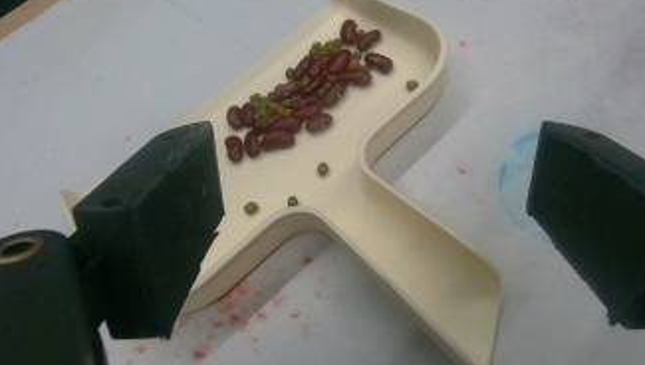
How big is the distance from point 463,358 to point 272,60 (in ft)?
0.580

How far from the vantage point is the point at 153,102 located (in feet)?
0.820

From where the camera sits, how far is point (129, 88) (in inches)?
10.42

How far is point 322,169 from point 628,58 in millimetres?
137

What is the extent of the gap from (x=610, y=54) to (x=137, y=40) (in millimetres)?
274

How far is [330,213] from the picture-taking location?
6.89 inches

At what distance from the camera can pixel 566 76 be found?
17.5 cm

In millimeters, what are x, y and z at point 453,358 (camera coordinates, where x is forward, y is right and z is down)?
(132, 41, 55)

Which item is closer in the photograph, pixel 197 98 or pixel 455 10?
pixel 455 10

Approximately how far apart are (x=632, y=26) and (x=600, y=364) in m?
0.146

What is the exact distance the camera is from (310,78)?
0.701 feet

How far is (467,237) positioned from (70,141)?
223mm

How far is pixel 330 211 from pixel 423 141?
0.161 feet

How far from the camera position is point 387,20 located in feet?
0.722

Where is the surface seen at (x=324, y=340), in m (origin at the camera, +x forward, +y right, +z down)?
(0.149, 0.001, 0.054)

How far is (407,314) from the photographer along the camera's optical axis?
0.473ft

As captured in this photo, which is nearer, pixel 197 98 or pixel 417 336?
pixel 417 336

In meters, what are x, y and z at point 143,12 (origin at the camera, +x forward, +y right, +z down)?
(0.310, -0.125, -0.120)

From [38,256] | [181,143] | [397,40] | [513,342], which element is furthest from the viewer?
[397,40]

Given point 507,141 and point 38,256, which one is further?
point 507,141

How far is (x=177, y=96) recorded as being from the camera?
0.246 m

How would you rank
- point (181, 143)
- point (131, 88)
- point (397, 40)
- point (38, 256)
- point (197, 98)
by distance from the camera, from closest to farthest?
point (38, 256)
point (181, 143)
point (397, 40)
point (197, 98)
point (131, 88)

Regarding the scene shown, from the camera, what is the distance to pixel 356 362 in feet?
0.465
